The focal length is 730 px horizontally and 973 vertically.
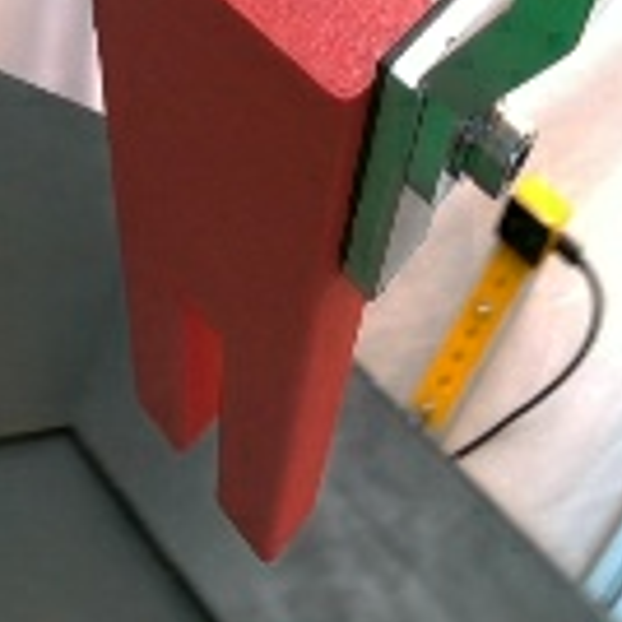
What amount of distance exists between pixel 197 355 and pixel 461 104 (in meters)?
0.111

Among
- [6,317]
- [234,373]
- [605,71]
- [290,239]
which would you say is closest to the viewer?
[290,239]

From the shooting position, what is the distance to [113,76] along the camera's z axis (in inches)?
5.36

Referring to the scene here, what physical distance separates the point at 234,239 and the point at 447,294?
586 mm

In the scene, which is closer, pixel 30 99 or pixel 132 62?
pixel 132 62

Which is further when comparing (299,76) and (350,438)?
(350,438)

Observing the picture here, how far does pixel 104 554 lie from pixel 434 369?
0.313 metres

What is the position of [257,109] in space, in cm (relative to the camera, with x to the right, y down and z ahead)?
(-0.8, -2.3, 11.1)

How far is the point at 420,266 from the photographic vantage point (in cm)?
71.0

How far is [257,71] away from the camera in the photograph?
0.351 ft

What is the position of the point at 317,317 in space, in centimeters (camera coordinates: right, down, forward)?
(0.1, 0.1, 13.2)

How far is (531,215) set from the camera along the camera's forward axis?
0.609 metres

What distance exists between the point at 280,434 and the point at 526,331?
1.826 feet

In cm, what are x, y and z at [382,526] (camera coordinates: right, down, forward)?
(5.2, 12.2, 56.9)

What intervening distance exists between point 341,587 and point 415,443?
11.3 cm

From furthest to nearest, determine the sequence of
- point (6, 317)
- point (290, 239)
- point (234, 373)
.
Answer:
point (6, 317), point (234, 373), point (290, 239)

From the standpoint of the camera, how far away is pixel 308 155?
0.108 meters

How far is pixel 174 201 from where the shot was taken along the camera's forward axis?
0.470 feet

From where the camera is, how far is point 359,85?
3.90 inches

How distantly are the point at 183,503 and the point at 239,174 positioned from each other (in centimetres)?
45.3

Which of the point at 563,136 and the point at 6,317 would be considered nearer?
the point at 6,317

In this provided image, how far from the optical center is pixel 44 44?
87.3 centimetres

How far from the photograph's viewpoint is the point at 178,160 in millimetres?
134
